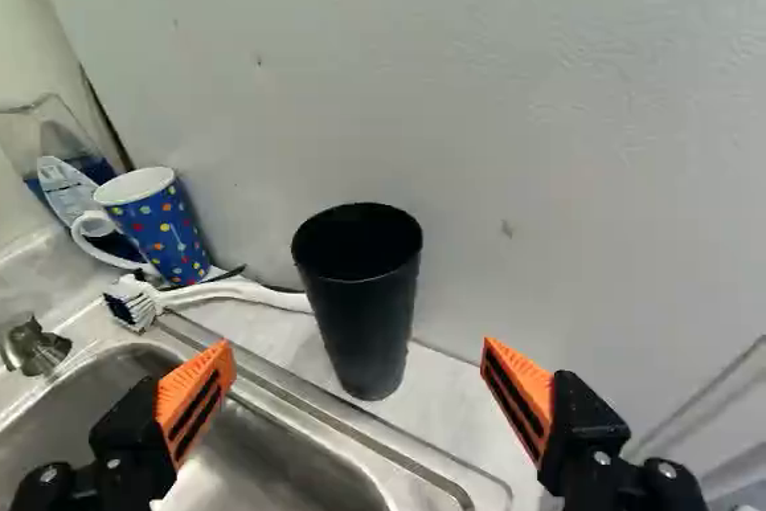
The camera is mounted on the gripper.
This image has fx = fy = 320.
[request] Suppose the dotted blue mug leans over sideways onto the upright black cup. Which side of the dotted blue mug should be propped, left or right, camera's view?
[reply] Right
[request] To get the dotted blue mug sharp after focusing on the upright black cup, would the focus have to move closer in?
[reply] No
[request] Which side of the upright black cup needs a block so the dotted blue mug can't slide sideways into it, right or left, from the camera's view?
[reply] Left
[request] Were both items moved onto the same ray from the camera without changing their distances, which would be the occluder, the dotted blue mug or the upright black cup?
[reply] The upright black cup
